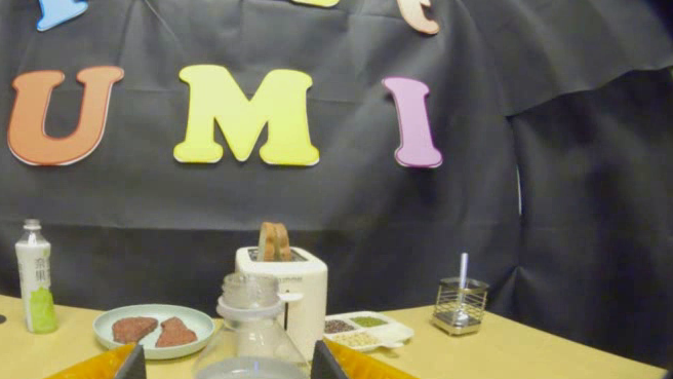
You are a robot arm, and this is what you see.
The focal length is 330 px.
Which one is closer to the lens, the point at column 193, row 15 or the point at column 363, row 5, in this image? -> the point at column 193, row 15
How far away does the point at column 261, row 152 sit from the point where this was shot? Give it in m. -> 0.750 m
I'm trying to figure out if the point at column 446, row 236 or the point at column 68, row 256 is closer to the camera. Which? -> the point at column 68, row 256
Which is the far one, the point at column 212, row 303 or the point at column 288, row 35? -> the point at column 288, row 35
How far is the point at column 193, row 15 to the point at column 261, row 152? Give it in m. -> 0.503 m
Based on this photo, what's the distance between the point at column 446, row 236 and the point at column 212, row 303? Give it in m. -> 0.652 m
